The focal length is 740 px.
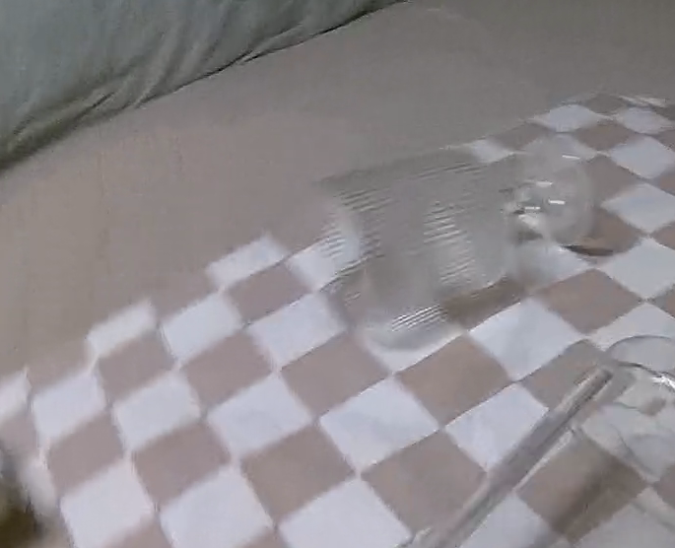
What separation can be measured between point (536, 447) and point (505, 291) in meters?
0.099

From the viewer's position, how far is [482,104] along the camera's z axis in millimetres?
710

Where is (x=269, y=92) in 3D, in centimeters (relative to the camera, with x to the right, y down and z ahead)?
(-8.4, -21.1, 84.2)

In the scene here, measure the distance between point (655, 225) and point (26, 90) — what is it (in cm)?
75.6

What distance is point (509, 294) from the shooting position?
1.168ft

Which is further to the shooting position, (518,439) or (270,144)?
(270,144)

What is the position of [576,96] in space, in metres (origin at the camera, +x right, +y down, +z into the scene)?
(0.229, -0.183, 0.694)

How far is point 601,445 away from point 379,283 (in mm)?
119

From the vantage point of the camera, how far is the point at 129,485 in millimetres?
313

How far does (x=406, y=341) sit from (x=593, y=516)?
12.7cm

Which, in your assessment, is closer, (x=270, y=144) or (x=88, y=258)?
(x=88, y=258)

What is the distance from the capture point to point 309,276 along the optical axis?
40.0cm

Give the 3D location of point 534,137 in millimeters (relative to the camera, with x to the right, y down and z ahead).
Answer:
(127, -93, 473)

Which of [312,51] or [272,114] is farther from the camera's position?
[312,51]

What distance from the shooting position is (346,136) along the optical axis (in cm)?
71.1

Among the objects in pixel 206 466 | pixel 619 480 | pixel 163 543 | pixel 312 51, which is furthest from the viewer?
pixel 312 51

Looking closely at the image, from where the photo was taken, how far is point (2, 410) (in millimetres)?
374

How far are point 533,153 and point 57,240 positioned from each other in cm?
45.7

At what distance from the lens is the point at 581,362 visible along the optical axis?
31.1 centimetres

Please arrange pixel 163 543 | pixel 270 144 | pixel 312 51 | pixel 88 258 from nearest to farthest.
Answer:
pixel 163 543 → pixel 88 258 → pixel 270 144 → pixel 312 51

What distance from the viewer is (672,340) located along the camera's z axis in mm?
309

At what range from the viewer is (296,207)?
0.626m

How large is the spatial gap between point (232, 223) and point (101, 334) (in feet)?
0.799
